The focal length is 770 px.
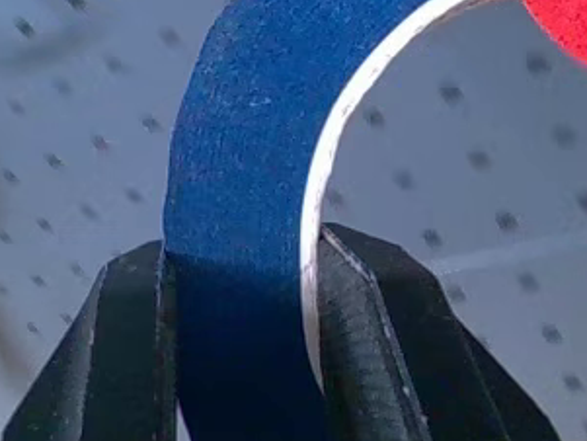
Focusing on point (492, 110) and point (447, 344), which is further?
point (492, 110)

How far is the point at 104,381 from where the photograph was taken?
0.067 metres

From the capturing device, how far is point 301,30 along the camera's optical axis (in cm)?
9.7

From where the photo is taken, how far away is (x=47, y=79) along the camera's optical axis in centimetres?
26.1

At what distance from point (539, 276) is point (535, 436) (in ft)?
0.675

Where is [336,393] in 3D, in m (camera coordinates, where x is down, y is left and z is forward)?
(0.020, -0.005, 0.089)

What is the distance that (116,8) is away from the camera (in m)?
0.239

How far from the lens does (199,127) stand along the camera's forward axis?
0.096 metres

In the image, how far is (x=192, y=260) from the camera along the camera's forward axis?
0.308 ft

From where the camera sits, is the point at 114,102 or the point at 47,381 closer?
the point at 47,381

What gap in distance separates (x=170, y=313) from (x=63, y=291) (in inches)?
10.20

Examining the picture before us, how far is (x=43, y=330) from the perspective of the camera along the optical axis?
1.121ft

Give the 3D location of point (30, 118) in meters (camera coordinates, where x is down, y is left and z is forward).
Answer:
(-0.038, 0.097, 0.273)

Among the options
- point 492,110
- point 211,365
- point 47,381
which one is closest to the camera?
point 47,381

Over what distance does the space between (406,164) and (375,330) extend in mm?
175

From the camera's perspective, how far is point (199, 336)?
0.093 metres

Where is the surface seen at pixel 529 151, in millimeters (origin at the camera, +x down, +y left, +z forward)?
(-21, -69, 239)

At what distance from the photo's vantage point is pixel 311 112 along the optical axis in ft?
0.318

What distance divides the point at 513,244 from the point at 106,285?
0.200m

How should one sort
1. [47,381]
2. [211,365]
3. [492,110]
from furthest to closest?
[492,110], [211,365], [47,381]

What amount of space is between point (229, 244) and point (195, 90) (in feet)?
0.066
